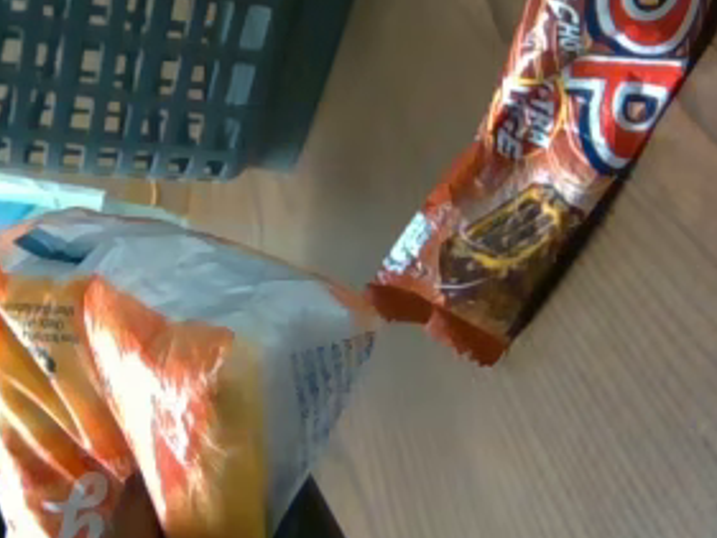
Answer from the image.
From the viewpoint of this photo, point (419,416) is 32.3 cm away.
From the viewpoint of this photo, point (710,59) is 20.9 cm away.
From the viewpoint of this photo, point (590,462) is 22.9 cm away.
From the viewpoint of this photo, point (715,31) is 21.0 cm away.
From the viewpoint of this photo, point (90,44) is 45.0 cm away.
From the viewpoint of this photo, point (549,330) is 25.4 cm away.
